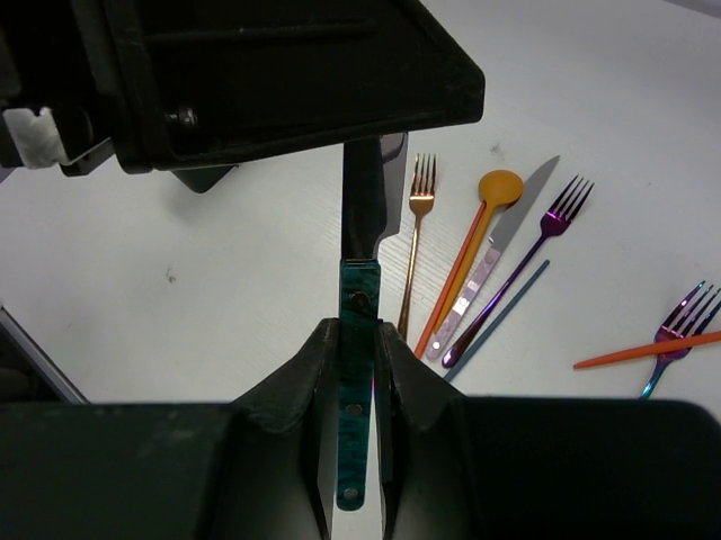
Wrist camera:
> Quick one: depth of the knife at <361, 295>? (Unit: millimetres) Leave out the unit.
132
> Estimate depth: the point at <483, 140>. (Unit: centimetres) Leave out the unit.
45.1
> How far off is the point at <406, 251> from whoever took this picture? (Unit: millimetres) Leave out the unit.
422
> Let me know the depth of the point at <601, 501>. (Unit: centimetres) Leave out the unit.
2.9
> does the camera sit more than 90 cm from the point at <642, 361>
No
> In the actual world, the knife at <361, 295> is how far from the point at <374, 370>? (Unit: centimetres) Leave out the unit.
2.2
